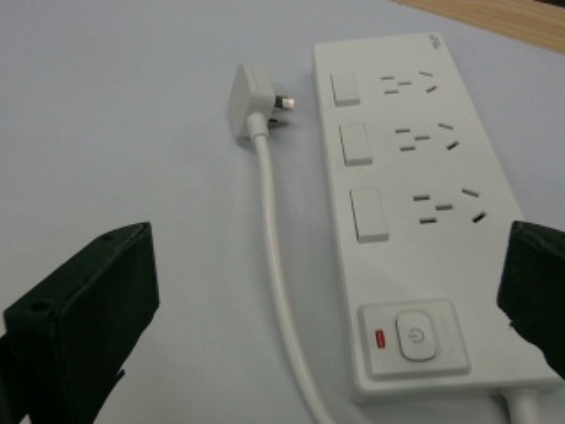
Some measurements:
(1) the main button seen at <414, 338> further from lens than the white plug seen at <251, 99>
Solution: nope
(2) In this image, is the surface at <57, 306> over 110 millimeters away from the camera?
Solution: nope
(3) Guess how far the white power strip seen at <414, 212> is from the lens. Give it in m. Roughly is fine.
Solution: 0.18 meters
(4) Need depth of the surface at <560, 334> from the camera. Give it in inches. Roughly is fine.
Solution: 3 inches
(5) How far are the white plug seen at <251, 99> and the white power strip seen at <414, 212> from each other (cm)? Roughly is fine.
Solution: 11 centimeters
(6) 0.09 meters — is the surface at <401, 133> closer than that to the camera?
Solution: nope
